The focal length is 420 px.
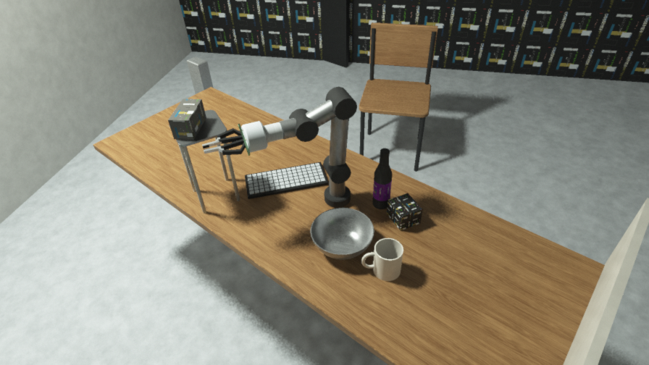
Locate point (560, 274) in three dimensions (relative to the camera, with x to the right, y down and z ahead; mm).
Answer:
(692, 271, 1229)

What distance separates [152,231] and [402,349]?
6.307 feet

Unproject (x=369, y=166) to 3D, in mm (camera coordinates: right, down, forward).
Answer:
(177, -61, 1641)

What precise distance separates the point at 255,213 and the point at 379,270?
1.626 feet

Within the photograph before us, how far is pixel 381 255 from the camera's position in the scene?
4.182 ft

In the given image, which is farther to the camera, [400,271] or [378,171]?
[378,171]

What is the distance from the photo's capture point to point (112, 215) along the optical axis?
265.3 centimetres

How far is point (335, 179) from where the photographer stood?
1391mm

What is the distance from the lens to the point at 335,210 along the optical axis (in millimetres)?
1369

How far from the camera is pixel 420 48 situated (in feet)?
8.909

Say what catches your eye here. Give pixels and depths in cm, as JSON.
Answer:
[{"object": "box", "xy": [187, 119], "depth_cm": 124.9}, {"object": "keyboard", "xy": [285, 180], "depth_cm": 156.9}, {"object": "bottle", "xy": [382, 181], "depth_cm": 137.6}, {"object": "mug", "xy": [384, 266], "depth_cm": 119.1}]

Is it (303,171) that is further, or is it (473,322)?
(303,171)

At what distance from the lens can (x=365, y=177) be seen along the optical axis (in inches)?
62.67

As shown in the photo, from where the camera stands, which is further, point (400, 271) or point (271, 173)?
point (271, 173)

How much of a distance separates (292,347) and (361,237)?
88.3 centimetres

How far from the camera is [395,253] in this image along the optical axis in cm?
125.9

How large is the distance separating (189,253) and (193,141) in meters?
1.284

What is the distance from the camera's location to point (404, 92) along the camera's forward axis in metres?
2.784
